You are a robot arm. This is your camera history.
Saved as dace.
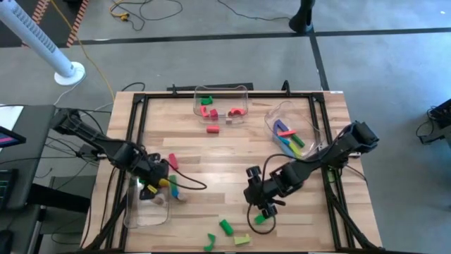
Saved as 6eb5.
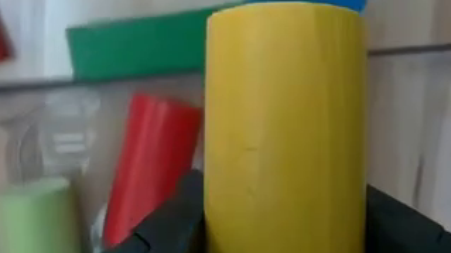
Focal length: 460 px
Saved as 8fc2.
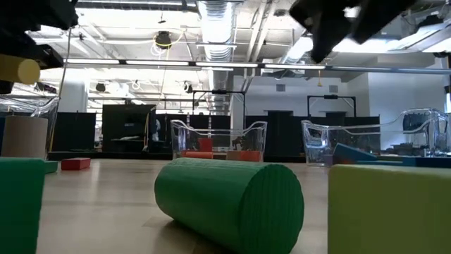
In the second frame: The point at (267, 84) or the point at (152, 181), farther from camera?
The point at (152, 181)

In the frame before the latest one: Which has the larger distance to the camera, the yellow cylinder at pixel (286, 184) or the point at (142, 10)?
The point at (142, 10)

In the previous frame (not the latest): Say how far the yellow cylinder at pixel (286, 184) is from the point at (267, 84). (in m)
0.017 m

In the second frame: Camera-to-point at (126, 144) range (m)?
0.171 m

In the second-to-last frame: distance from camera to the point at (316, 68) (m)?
0.076 m

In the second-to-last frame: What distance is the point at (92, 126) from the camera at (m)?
0.194 m

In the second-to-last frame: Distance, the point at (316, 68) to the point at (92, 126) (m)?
0.138 m

